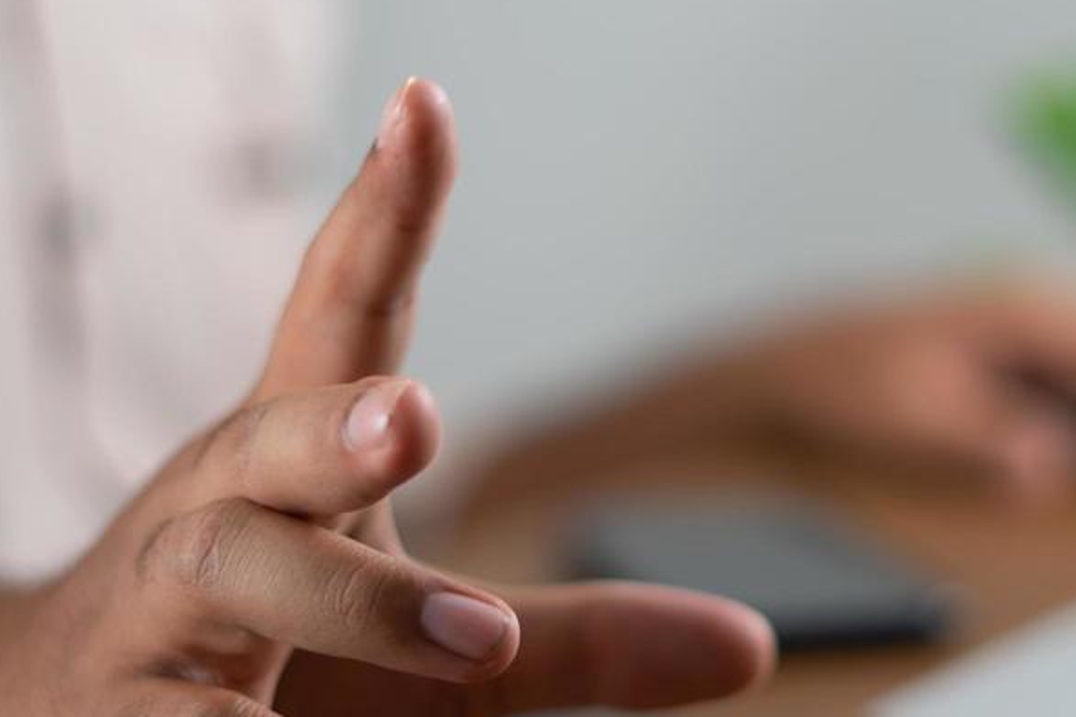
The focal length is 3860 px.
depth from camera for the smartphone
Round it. 37 inches
